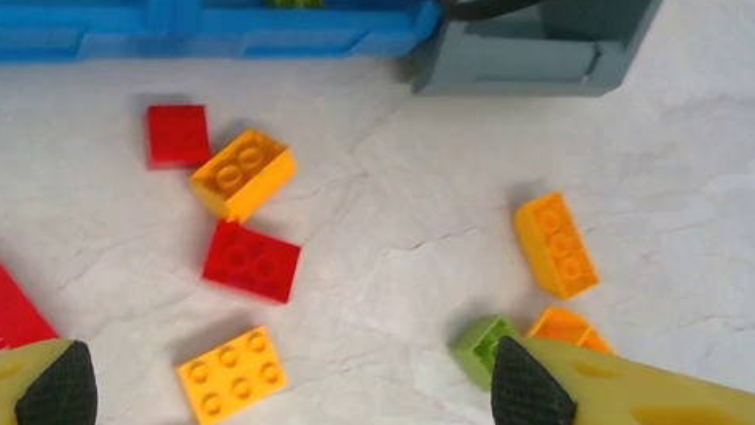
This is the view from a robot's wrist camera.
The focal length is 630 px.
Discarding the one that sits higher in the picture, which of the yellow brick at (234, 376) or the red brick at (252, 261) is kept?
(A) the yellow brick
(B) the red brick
(A) the yellow brick
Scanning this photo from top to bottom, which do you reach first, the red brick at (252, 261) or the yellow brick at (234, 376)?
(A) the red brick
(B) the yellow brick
(A) the red brick
